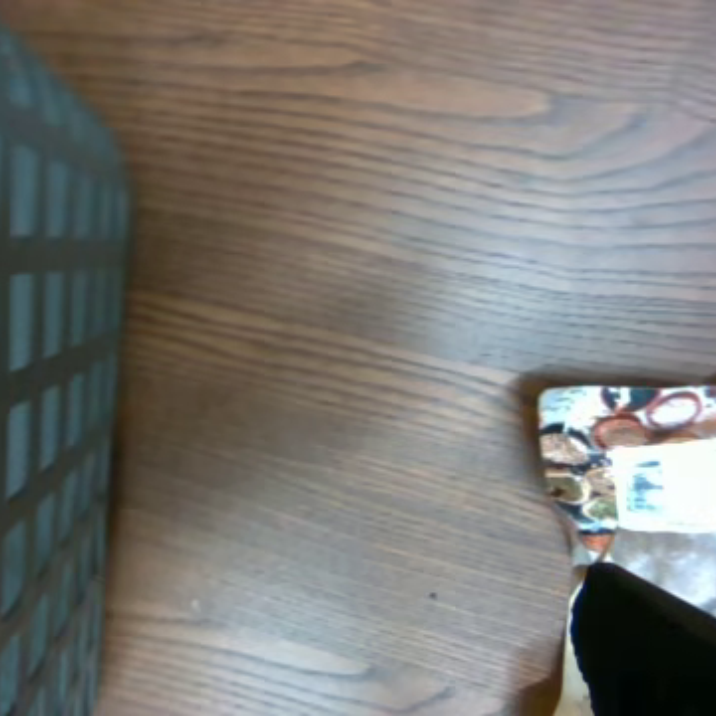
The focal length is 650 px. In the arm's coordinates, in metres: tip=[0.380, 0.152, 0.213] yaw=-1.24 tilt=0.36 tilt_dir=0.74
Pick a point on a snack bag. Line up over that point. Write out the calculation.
Snack bag: pixel (705, 496)
Spot straight below the gripper: (335, 374)
Offset right in the image ≈ 0.150 m
Offset up in the image ≈ -0.039 m
Image right, in the arm's axes = (cos(yaw), sin(yaw)) = (cos(-1.24), sin(-1.24)) = (0.325, -0.946)
Image up, in the arm's axes = (-sin(yaw), cos(yaw)) = (0.946, 0.325)
Move = offset right * image right + offset up * image up = 0.150 * (0.325, -0.946) + (-0.039) * (0.946, 0.325) = (0.012, -0.155) m
Goal = tip + move = (0.380, 0.152) + (0.012, -0.155) = (0.392, -0.003) m
Length of the move = sqrt(0.012^2 + (-0.155)^2) = 0.155 m
Lined up already (within 0.02 m)? 0.155 >= 0.02, so no
